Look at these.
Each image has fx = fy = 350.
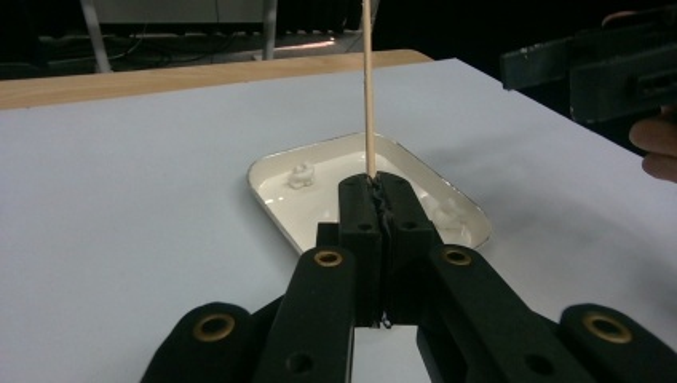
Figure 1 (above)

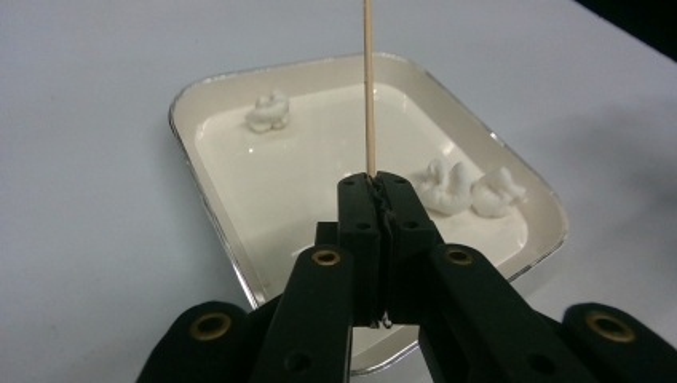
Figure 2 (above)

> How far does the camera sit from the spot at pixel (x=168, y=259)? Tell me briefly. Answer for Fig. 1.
Its depth is about 0.215 m.
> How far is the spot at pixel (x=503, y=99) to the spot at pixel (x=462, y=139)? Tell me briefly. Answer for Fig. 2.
approx 0.080 m
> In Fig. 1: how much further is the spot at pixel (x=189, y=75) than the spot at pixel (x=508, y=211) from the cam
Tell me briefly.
The spot at pixel (x=189, y=75) is 0.121 m farther back.
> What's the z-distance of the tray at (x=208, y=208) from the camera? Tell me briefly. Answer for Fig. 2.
Looks like 0.130 m.
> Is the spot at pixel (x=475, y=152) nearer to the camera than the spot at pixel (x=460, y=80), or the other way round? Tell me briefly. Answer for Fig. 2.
The spot at pixel (x=475, y=152) is the nearer one.
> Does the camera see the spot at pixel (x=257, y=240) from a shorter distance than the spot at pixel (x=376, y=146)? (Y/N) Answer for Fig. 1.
Y
